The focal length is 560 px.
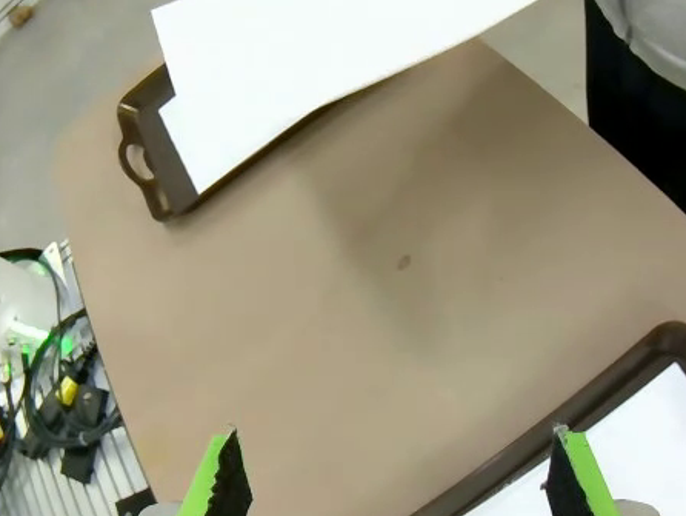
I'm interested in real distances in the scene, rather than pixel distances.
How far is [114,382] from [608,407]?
0.529 m

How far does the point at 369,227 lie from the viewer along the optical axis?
0.567 meters

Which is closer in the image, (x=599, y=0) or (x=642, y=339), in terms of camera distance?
(x=642, y=339)

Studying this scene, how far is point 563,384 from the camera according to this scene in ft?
1.435

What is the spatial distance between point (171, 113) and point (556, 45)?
1401 millimetres

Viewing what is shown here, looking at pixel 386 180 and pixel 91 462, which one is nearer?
pixel 386 180

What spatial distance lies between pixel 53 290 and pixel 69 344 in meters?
0.106

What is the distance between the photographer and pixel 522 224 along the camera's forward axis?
51.0 centimetres

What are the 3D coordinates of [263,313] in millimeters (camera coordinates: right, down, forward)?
(-83, 57, 572)

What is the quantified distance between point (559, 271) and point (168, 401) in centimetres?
42.4

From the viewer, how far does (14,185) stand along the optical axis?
95.30 inches

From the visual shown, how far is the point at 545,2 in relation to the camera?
1.757 metres

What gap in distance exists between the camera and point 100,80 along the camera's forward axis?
248.6 centimetres

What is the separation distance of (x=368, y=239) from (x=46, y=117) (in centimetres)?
264.5

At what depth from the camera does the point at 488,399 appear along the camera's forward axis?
1.495 ft

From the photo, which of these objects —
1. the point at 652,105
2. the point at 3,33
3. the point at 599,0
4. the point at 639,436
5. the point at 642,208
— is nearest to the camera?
the point at 639,436

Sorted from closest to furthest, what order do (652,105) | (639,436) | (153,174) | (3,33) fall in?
(639,436), (652,105), (153,174), (3,33)

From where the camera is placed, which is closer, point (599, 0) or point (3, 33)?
point (599, 0)

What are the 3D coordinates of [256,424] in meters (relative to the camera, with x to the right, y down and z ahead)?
(-0.087, 0.162, 0.525)

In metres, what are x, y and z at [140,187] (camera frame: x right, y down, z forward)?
(-0.261, -0.092, 0.682)

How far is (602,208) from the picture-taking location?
48.6cm

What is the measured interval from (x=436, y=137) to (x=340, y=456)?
13.45 inches

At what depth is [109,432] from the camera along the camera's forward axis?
75.7 cm
